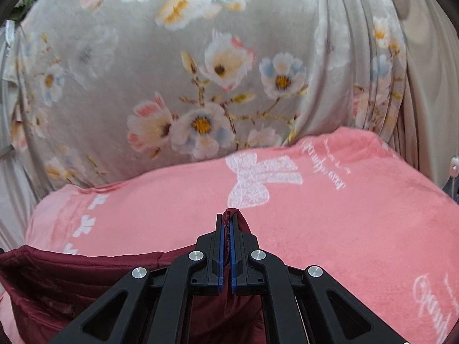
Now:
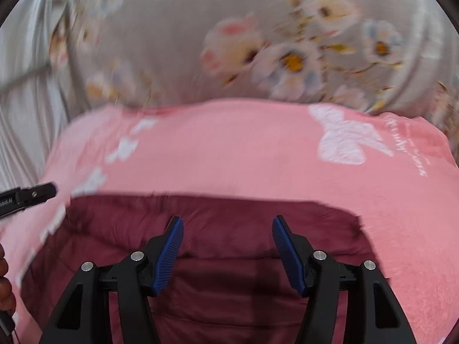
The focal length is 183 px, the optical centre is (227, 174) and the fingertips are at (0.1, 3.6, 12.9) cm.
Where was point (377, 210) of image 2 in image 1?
[276, 242]
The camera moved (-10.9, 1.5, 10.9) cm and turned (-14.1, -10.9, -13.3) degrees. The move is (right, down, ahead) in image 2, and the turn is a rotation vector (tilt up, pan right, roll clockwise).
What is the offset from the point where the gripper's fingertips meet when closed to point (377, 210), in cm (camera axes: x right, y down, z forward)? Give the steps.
Same point in image 1: (276, 242)
Lens distortion: too large to triangulate
Estimated depth ≈ 21.0 cm
Right of the camera ≈ 23.8 cm
Down from the camera ≈ 5.8 cm
Offset = (right, down, depth) − fingertips = (23.8, 5.8, 21.0) − (0.1, 3.6, 12.9) = (23.7, 2.2, 8.1) cm
Would the fingertips close on that exact spot? no
